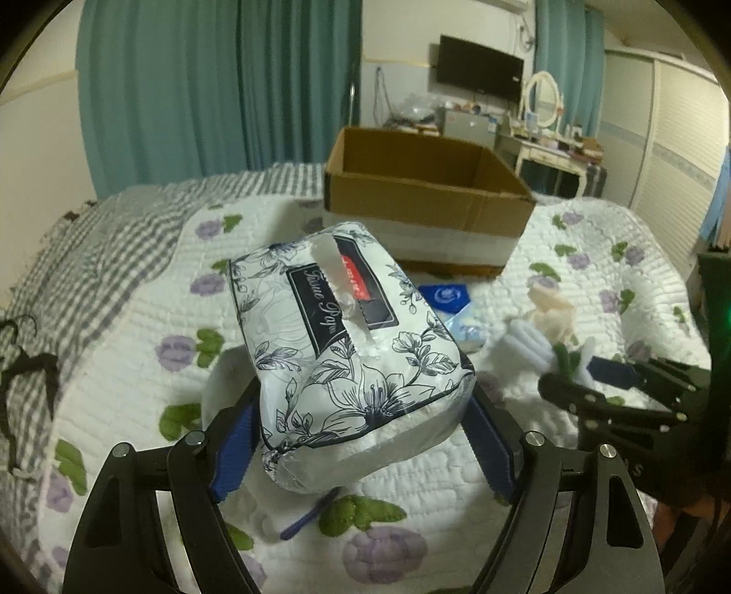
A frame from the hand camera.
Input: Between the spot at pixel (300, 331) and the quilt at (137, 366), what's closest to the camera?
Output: The spot at pixel (300, 331).
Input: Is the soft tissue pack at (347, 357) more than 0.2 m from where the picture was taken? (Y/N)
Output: N.
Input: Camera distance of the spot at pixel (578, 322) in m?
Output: Approx. 0.252 m.
